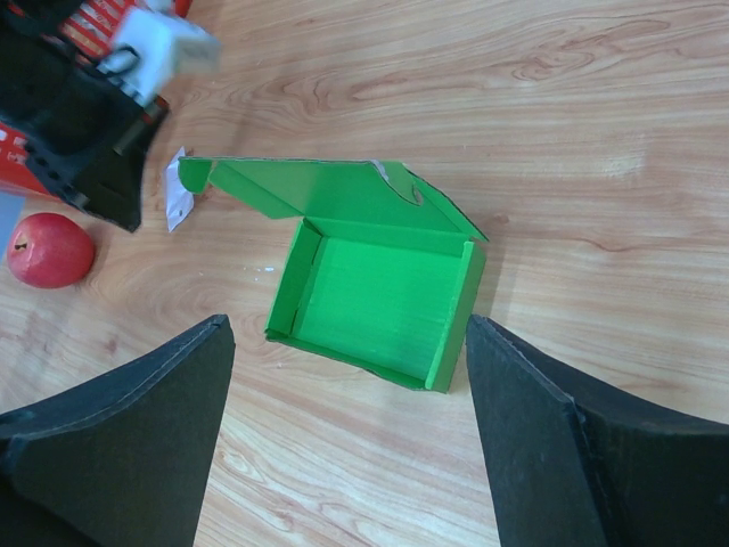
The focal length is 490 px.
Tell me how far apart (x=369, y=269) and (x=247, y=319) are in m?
0.110

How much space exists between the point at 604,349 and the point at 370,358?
128mm

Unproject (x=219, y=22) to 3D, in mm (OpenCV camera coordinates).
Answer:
(-159, -274, 523)

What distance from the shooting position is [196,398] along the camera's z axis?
11.4 cm

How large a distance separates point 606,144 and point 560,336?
10.6cm

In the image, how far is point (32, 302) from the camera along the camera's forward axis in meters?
0.568

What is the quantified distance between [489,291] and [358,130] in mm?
165

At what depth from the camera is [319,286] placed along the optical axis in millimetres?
337

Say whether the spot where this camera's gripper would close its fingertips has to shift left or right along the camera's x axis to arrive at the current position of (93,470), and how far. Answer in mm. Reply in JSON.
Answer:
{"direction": "left", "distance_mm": 28}

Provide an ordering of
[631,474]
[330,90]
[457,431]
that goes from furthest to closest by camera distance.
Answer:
[330,90] > [457,431] > [631,474]

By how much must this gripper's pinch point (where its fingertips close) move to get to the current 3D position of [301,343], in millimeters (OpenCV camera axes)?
(-31, 29, 169)

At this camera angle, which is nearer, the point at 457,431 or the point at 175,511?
the point at 175,511

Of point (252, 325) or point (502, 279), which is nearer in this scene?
point (502, 279)

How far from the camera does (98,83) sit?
0.311 m

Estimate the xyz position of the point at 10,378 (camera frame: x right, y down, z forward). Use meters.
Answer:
(-0.406, 0.121, 0.542)

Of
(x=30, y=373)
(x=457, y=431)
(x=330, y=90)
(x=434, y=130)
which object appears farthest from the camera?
(x=30, y=373)

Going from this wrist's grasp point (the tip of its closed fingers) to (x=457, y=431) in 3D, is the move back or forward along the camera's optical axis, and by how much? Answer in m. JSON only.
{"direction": "forward", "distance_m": 0.110}

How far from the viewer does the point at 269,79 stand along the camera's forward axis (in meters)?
0.443

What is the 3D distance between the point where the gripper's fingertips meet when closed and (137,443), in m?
0.073

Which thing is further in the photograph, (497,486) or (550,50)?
(550,50)

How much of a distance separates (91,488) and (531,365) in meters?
0.082

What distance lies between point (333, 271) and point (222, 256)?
0.120 meters

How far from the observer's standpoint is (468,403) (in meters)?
0.261

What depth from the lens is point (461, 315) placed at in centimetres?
26.4

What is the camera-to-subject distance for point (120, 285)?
47.5 centimetres

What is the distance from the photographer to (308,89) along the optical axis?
1.339 feet

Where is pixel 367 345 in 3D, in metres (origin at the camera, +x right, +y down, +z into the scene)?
(0.001, 0.045, 0.303)
